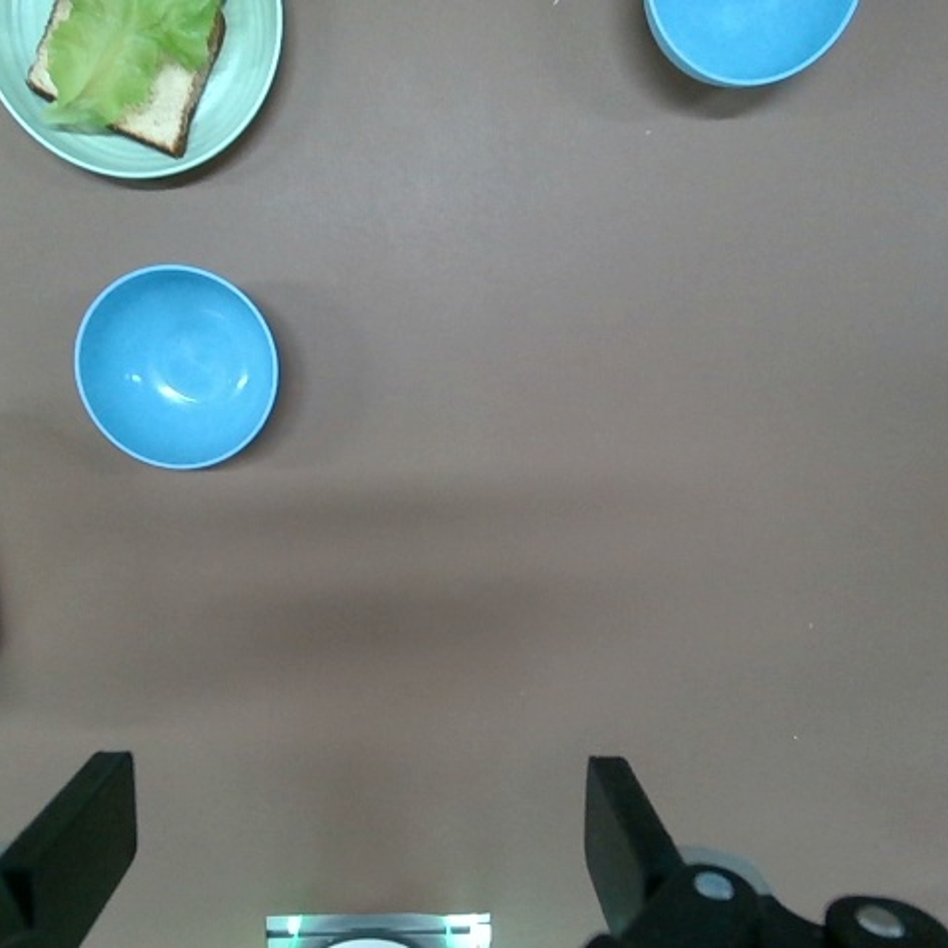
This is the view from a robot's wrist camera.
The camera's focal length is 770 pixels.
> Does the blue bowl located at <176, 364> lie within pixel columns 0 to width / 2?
yes
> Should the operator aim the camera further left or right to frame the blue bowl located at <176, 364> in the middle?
left
